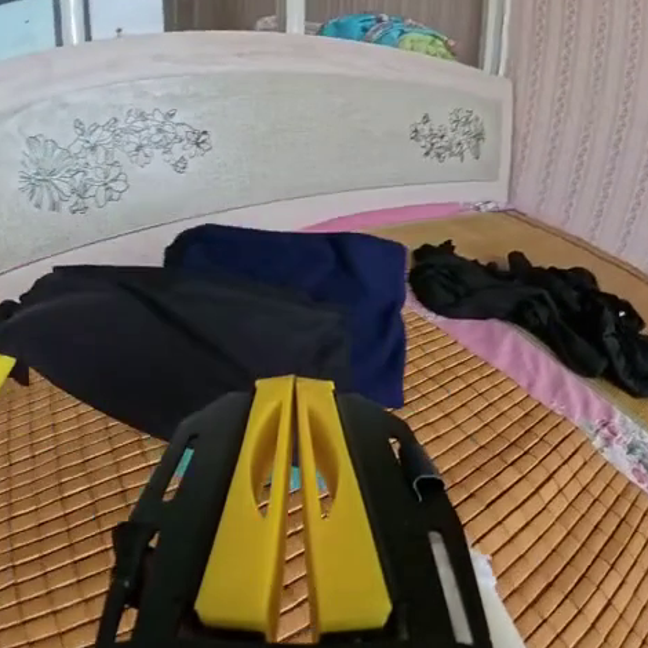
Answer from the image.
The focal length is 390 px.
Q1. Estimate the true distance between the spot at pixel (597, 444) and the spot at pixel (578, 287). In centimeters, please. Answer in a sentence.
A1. Going straight from the spot at pixel (597, 444) to the spot at pixel (578, 287) covers 34.6 centimetres.

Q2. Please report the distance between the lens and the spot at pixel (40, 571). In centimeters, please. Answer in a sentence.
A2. Seen from the camera, the spot at pixel (40, 571) lies at a depth of 23.2 centimetres.

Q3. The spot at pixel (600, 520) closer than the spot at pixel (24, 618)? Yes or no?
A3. no

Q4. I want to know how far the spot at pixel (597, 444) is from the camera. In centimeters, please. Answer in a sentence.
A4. The picture puts the spot at pixel (597, 444) at a depth of 40.6 centimetres.

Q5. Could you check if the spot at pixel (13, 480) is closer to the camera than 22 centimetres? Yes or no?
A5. no

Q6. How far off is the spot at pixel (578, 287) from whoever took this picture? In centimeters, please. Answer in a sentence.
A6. The spot at pixel (578, 287) is at a depth of 64.3 centimetres.

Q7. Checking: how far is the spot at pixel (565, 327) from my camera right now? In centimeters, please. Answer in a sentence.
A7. The picture puts the spot at pixel (565, 327) at a depth of 55.2 centimetres.

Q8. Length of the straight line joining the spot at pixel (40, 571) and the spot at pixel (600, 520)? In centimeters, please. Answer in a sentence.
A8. A string stretched from the spot at pixel (40, 571) to the spot at pixel (600, 520) would measure 55.4 centimetres.

